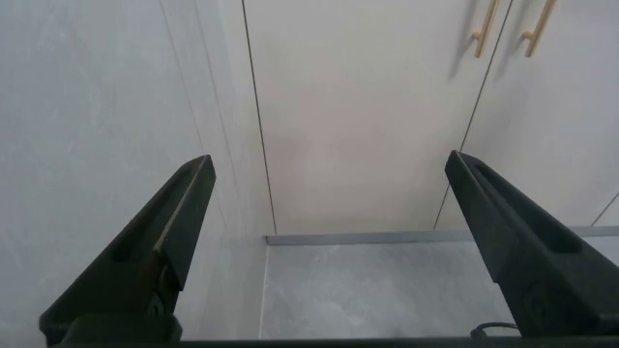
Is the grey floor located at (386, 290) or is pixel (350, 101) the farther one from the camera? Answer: The grey floor located at (386, 290).
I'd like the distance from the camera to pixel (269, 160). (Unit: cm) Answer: About 64.9 centimetres.
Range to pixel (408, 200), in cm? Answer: About 74.8 centimetres.
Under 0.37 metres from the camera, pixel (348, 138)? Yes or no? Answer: No.
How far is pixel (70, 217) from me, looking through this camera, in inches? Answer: About 6.3 inches.
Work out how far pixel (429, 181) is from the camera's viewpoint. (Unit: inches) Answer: About 27.9 inches.
